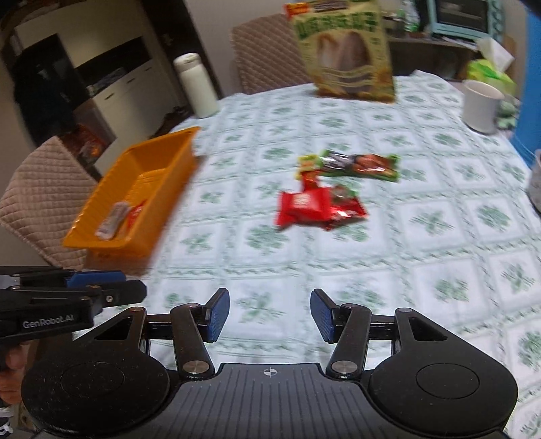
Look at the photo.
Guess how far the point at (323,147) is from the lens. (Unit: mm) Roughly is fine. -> 388 mm.
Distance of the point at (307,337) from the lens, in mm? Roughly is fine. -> 220 mm.
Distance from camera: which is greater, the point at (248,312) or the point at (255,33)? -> The point at (255,33).
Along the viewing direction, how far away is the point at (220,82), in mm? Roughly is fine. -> 1327 mm.
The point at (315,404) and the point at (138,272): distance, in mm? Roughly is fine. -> 348 mm.
